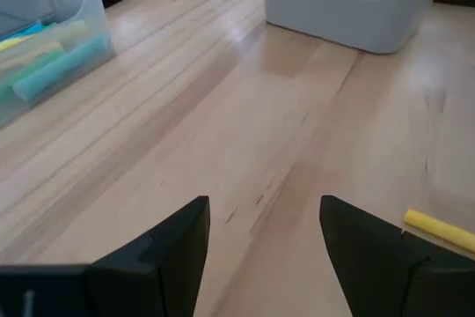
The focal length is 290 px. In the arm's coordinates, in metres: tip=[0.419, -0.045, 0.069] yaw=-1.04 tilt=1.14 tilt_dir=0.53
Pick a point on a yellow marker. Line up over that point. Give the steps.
Yellow marker: pixel (455, 237)
Spot straight below the gripper: (259, 286)
Gap right in the image ≈ 0.119 m
Gap up in the image ≈ 0.025 m
Image right, in the arm's axes = (cos(yaw), sin(yaw)) = (cos(-1.04), sin(-1.04)) = (0.506, -0.862)
Image up, in the arm's axes = (-sin(yaw), cos(yaw)) = (0.862, 0.506)
Move = gap right · image right + gap up · image up = 0.119 · (0.506, -0.862) + 0.025 · (0.862, 0.506) = (0.082, -0.090) m
Target = tip + move = (0.419, -0.045) + (0.082, -0.090) = (0.501, -0.135) m
Length of the move = √(0.082² + (-0.090)²) = 0.122 m
Already lined up (within 0.02 m)? 0.122 ≥ 0.02, so no
